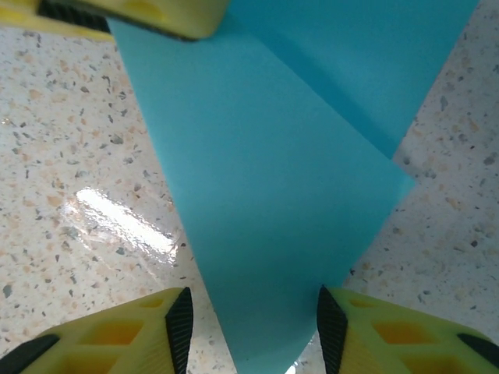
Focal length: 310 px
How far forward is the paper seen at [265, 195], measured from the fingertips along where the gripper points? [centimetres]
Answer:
Around 2.2 centimetres to go.
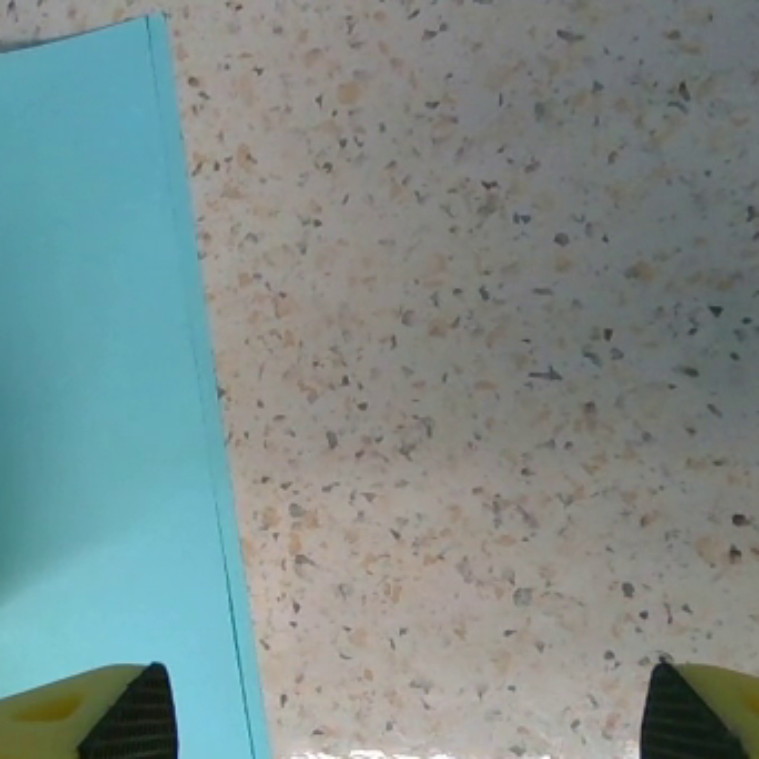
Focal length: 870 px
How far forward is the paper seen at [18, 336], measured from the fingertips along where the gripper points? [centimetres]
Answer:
Around 10.8 centimetres to go.
